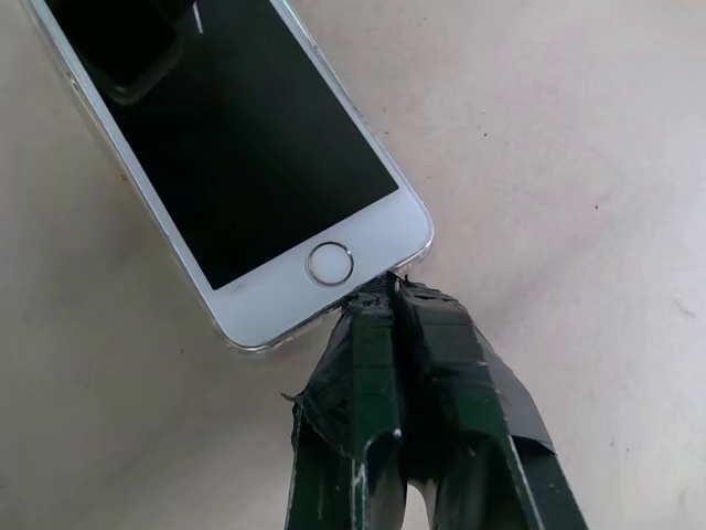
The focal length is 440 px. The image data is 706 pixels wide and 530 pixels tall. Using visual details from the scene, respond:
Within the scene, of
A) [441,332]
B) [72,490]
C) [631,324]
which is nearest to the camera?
[441,332]

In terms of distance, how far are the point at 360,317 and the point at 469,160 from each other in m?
0.069

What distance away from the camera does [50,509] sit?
3.50 inches

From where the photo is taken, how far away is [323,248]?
0.102 metres

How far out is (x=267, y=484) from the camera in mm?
94

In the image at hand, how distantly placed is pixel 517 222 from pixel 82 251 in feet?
0.368

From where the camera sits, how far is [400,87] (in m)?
0.126

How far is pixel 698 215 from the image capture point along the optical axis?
13.2 centimetres

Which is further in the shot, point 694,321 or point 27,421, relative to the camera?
point 694,321

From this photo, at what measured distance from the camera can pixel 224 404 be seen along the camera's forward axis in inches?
3.80

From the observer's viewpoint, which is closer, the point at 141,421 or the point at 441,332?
the point at 441,332

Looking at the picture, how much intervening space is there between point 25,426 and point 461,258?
0.108m

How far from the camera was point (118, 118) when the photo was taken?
0.341 ft

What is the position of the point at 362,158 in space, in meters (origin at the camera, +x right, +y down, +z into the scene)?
(0.004, -0.027, 0.110)

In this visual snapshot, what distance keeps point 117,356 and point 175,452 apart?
0.082 feet

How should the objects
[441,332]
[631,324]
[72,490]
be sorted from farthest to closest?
[631,324] > [72,490] > [441,332]

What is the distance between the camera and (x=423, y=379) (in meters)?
0.064

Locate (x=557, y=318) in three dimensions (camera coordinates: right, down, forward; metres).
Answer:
(0.056, 0.014, 0.116)

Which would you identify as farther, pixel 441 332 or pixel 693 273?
pixel 693 273

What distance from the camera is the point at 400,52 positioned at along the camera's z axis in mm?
129

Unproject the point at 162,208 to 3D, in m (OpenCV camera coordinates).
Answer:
(-0.042, -0.013, 0.099)

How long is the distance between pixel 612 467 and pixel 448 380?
79 millimetres

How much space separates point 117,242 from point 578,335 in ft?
0.394
